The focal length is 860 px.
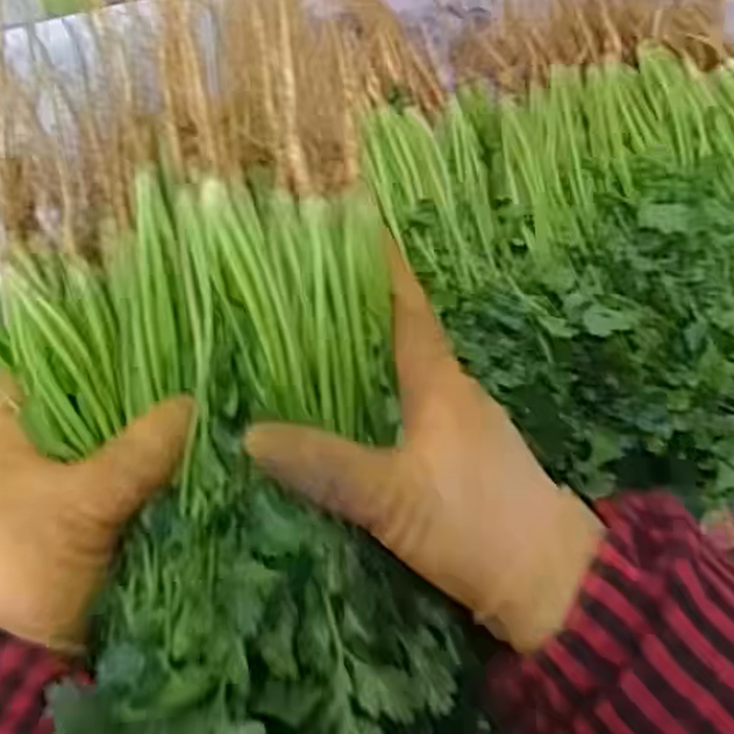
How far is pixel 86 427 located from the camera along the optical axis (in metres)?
0.327

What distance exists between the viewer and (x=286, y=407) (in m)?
0.318

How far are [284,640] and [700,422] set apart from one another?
0.277 m

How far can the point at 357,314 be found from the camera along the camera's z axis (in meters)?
0.328

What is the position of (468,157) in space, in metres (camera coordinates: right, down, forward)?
(0.064, -0.133, 0.523)

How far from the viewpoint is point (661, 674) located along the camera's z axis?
0.282 m

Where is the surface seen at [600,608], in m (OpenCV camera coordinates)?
(0.076, 0.076, 0.285)

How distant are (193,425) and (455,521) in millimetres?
101

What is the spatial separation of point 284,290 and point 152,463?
0.078 m

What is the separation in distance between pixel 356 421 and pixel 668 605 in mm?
125

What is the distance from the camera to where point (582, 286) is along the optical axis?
48.1cm

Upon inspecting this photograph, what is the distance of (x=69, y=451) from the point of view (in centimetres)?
32.9

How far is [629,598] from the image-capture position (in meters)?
0.289

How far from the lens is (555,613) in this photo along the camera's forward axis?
290 millimetres

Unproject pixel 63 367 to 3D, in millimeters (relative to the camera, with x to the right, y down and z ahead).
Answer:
(-111, -2, 320)

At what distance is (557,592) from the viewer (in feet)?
0.952

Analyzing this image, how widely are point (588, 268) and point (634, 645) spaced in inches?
9.91

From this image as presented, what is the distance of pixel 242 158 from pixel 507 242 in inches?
8.78
